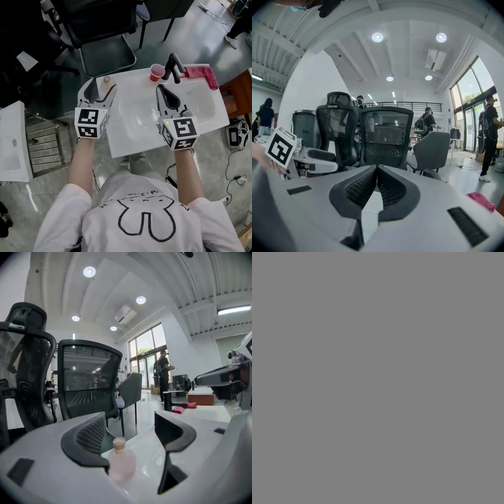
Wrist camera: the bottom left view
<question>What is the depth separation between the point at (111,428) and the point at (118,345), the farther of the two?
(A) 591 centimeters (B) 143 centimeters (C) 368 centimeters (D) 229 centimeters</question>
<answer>A</answer>
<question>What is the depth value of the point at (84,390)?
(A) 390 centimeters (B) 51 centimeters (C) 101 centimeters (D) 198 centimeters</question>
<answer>B</answer>
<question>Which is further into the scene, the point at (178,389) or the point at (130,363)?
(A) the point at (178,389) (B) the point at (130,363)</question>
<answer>B</answer>
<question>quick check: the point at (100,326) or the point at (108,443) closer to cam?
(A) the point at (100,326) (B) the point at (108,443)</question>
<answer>B</answer>
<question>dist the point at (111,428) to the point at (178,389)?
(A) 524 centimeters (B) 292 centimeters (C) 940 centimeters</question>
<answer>B</answer>
